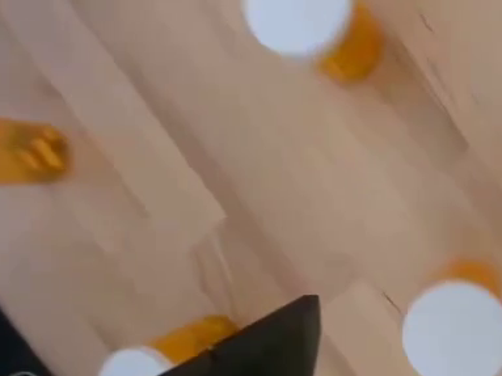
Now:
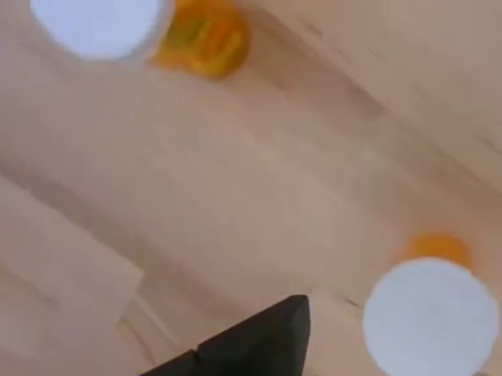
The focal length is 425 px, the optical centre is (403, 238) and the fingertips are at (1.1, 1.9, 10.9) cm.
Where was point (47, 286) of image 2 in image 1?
[146, 202]
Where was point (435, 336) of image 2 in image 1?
[460, 346]
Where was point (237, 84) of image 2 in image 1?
[358, 93]
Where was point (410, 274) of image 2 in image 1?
[451, 293]
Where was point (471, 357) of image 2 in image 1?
[482, 371]
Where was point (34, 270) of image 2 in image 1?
[140, 185]
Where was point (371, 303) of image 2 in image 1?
[413, 310]
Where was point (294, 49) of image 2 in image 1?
[412, 78]
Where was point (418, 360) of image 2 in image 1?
[440, 362]
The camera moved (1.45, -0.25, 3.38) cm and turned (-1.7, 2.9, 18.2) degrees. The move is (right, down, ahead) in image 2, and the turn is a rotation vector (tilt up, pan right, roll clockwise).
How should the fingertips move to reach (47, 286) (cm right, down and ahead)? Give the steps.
Same point in image 1: (146, 202)
Lens distortion: small
Corrected for the turn = (146, 202) rotated by (1.7, -2.9, -18.2) degrees = (116, 276)
Shift in x = 116 − 47 = 69 px
Pixels from centre = 116 − 403 = -287 px
Depth = (focal length × move right − pixels from centre × move ahead) ÷ shift = (425 × 1.45 − (-287) × 3.38) ÷ 69 = (616.25 − (-970.06)) ÷ 69 = 1586.31 ÷ 69 = 23.0 cm
Right of the camera ≈ -19.5 cm
Down from the camera ≈ 2.6 cm
From the fingertips = (right, down, depth) − fingertips = (-19.5, 2.6, 23.0) − (1.1, 1.9, 10.9) = (-20.6, 0.7, 12.1) cm
Between the fingers? no
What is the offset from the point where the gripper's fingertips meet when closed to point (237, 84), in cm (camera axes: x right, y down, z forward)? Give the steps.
Same point in image 1: (358, 93)
Lens distortion: small
Corrected for the turn = (358, 93) rotated by (1.7, -2.9, -18.2) degrees = (290, 103)
Shift in x = 290 − 237 = 53 px
Pixels from centre = 290 − 403 = -113 px
Depth = (focal length × move right − pixels from centre × move ahead) ÷ shift = (425 × 1.45 − (-113) × 3.38) ÷ 53 = (616.25 − (-381.94)) ÷ 53 = 998.19 ÷ 53 = 18.8 cm
Right of the camera = (x − centre x) × depth ÷ focal length = (237 − 403) × 18.8 ÷ 425 = -7.3 cm
Down from the camera = (y − centre y) × depth ÷ focal length = (84 − 238) × 18.8 ÷ 425 = -6.8 cm
From the fingertips = (right, down, depth) − fingertips = (-7.3, -6.8, 18.8) − (1.1, 1.9, 10.9) = (-8.4, -8.7, 7.9) cm
Between the fingers? no
